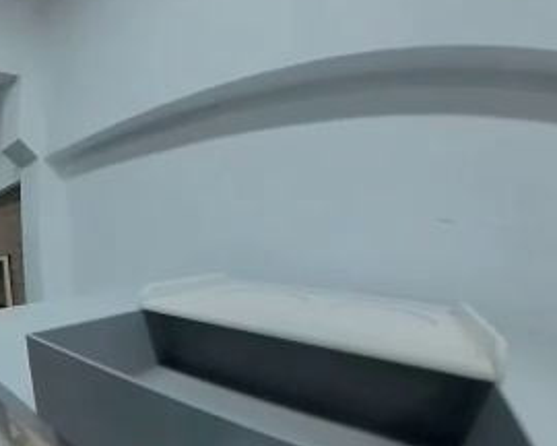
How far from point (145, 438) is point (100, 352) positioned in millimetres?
89

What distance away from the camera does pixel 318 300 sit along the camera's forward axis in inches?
10.84

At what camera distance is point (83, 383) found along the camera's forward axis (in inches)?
4.32

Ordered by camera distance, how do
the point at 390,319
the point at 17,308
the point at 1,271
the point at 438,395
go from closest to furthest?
the point at 438,395, the point at 390,319, the point at 17,308, the point at 1,271

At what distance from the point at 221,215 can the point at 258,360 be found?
1.133 m

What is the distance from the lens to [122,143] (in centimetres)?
157.1

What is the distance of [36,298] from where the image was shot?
1744mm

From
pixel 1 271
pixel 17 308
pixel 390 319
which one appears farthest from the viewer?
pixel 1 271

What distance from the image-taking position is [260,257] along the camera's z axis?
3.964ft

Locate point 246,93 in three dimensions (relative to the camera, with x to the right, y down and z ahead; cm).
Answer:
(-10.2, -49.6, 123.1)

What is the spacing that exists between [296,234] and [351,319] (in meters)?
0.943

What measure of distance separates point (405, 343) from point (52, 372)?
0.641 ft

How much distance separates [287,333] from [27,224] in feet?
7.801

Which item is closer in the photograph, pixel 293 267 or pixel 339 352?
pixel 339 352

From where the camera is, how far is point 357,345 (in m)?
0.163

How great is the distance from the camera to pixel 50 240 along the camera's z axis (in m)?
1.739

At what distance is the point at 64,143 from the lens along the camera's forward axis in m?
1.612

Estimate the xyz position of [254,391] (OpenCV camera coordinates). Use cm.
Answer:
(-1.1, 11.1, 19.2)

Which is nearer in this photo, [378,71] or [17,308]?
[17,308]

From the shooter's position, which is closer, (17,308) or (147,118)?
(17,308)

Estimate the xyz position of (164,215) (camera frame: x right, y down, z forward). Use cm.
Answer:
(-52.7, -5.0, 142.8)

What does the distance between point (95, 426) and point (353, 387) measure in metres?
0.142

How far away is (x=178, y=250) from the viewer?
54.48 inches
